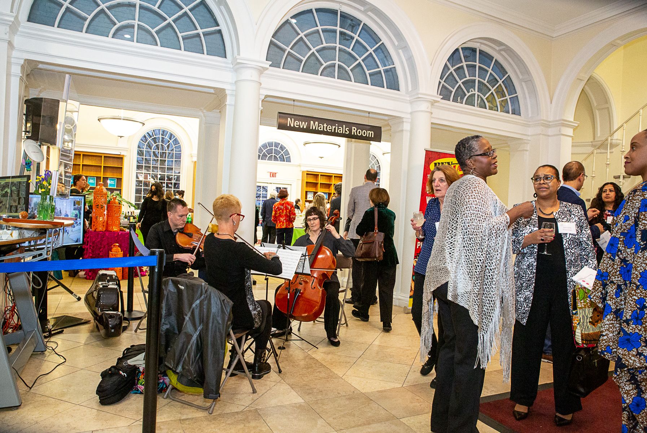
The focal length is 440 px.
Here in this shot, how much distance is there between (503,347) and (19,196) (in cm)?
331

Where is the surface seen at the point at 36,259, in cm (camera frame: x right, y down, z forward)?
(-212, 32, 329)

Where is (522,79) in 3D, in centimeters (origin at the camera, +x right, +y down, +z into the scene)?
(308, -212, 689)

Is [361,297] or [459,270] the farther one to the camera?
[361,297]

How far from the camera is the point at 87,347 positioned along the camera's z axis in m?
3.78

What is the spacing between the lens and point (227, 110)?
5082 millimetres

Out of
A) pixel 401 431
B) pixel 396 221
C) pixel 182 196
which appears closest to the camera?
pixel 401 431

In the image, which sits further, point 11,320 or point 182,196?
point 182,196

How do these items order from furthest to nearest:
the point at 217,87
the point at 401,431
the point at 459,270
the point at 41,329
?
the point at 217,87 → the point at 41,329 → the point at 401,431 → the point at 459,270

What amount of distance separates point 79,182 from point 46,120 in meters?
3.28

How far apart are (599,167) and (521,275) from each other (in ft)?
20.6

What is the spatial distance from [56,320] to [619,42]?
315 inches

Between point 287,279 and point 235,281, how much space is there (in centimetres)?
74

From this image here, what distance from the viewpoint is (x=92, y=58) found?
450 centimetres

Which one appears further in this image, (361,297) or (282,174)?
(282,174)

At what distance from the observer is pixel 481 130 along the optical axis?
21.6 feet

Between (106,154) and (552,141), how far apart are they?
1084cm

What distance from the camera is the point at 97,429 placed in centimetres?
244

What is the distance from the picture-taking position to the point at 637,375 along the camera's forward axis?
1933mm

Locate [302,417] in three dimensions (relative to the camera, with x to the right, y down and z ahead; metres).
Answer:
(-0.12, 1.21, 2.69)

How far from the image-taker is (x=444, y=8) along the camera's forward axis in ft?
19.9

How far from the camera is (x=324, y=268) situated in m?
3.79

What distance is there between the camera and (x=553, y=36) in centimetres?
695
